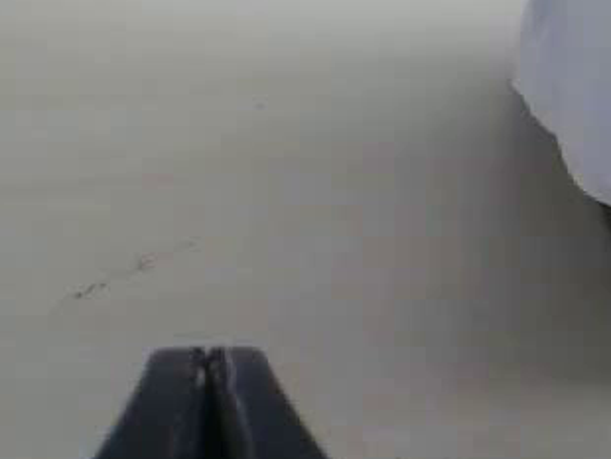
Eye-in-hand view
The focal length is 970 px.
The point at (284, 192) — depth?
About 0.435 m from the camera.
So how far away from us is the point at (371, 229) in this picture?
0.417 m, roughly.
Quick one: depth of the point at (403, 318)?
0.377 m or so.
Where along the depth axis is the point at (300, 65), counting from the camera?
It's roughly 0.520 m from the lens.
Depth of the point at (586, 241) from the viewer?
I'd estimate 0.416 m.
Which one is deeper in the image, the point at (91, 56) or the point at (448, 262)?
My answer is the point at (91, 56).
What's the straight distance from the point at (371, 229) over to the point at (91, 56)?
0.205 m
